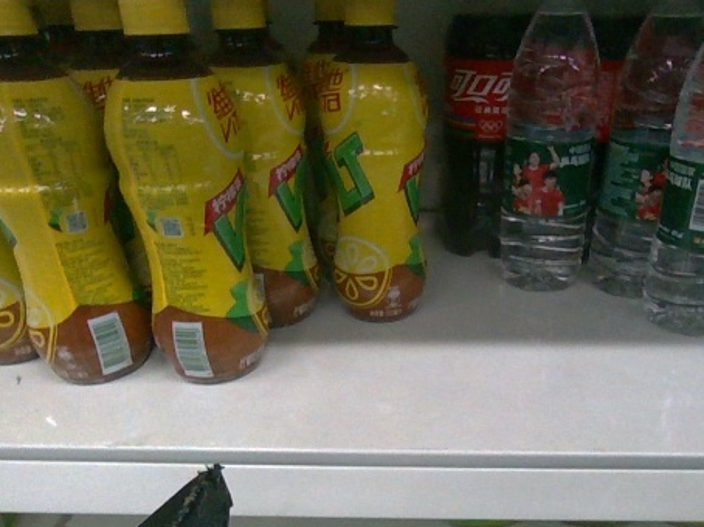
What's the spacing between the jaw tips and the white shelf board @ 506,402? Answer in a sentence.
The white shelf board @ 506,402 is located 26.6 cm from the end effector's fingertips.

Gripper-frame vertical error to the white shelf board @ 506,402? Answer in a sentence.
The gripper's vertical error to the white shelf board @ 506,402, expressed in its own frame, is 13.8 cm down.

